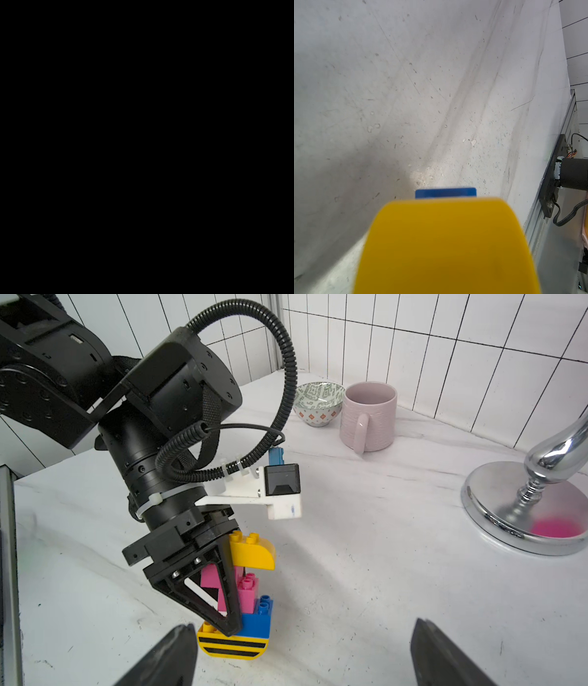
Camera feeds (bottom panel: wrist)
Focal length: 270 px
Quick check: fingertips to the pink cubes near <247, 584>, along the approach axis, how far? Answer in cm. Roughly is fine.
12cm.

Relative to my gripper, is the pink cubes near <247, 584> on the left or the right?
Left.

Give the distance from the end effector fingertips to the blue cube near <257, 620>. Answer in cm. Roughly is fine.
17cm.

